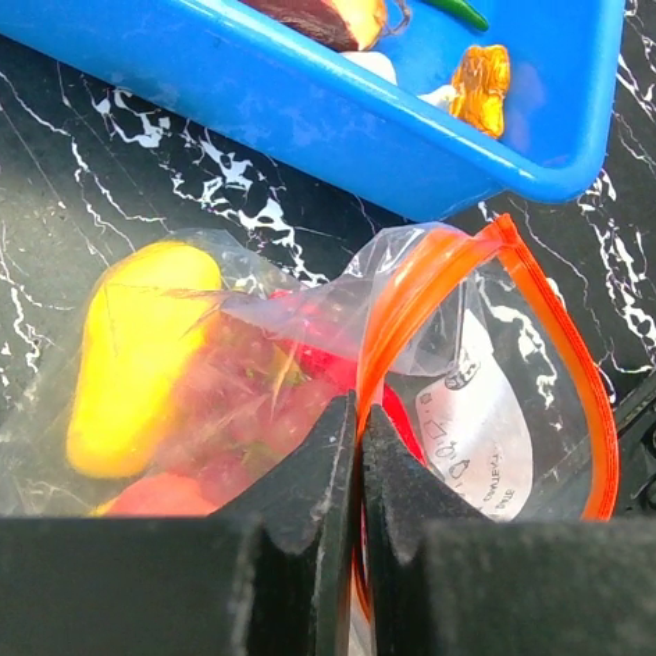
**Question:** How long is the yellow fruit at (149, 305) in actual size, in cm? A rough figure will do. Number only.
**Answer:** 12

